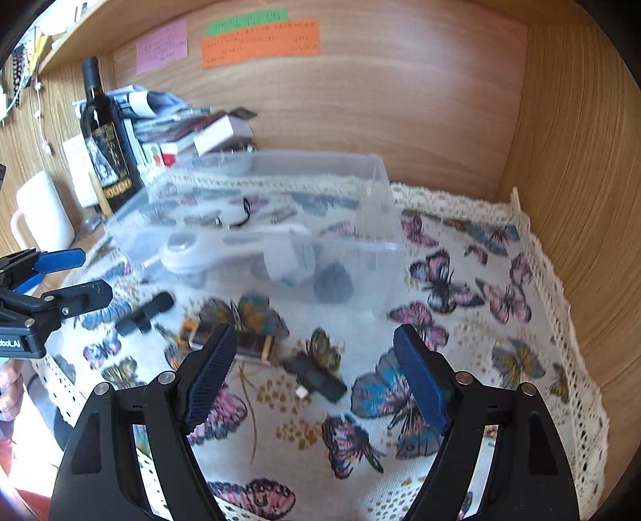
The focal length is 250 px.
> depth of the surface at [288, 72]
Give it in cm.
About 29.1 cm.
> Given the surface at [444, 105] and the surface at [474, 331], return the one closer to the camera.
the surface at [474, 331]
> What's the distance to the surface at [253, 387] from the camera position? Give it in cm.
Maybe 15.1 cm.
> Could you check which is nearer to the camera, the surface at [121, 161] or the surface at [497, 356]?
The surface at [497, 356] sits closer.
> Need depth of the surface at [395, 76] from the camera. Give it in cm.
It's about 26.2 cm away.
> What's the spatial distance between the surface at [474, 331] and the surface at [395, 76]? Give it in cm.
~33.8 cm
